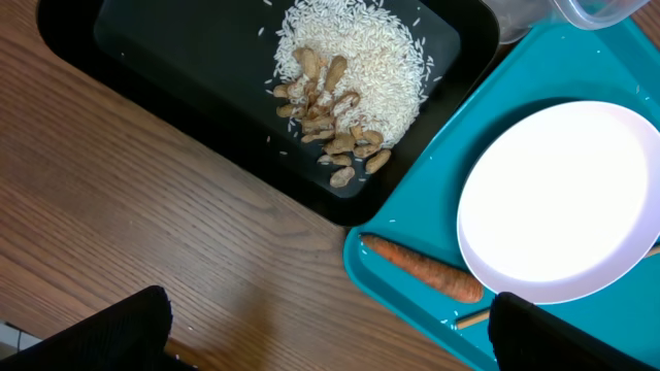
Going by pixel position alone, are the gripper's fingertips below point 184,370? no
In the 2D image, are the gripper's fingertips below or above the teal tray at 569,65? below
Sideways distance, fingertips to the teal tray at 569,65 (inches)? right 8
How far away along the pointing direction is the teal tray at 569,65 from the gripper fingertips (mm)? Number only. 217
